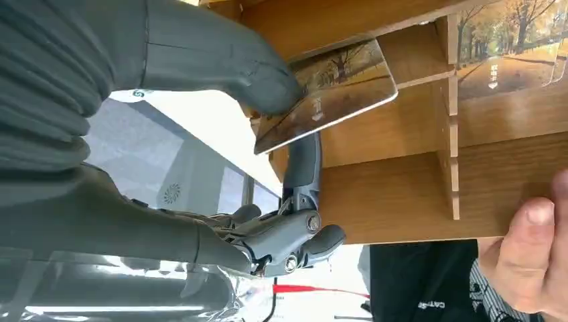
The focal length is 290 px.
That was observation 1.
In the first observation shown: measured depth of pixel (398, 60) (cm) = 14.6
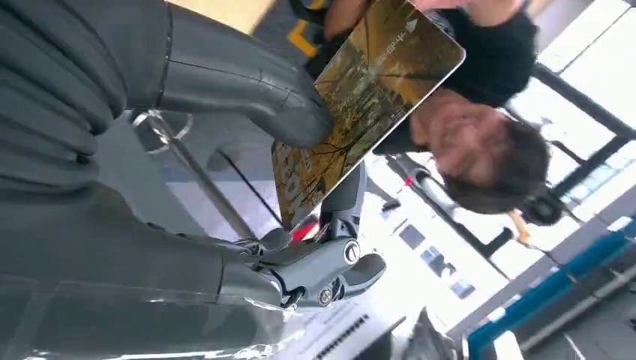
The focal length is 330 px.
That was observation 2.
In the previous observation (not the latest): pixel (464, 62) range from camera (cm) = 17.4
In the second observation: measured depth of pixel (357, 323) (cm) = 495.4
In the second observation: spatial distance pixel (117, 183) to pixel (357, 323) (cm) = 459.9
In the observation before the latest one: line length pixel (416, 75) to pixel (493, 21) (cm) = 6.2
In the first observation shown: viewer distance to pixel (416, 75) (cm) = 13.8
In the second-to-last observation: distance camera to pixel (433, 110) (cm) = 20.1
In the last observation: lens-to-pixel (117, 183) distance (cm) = 109.8
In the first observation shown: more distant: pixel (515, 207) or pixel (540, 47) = pixel (515, 207)
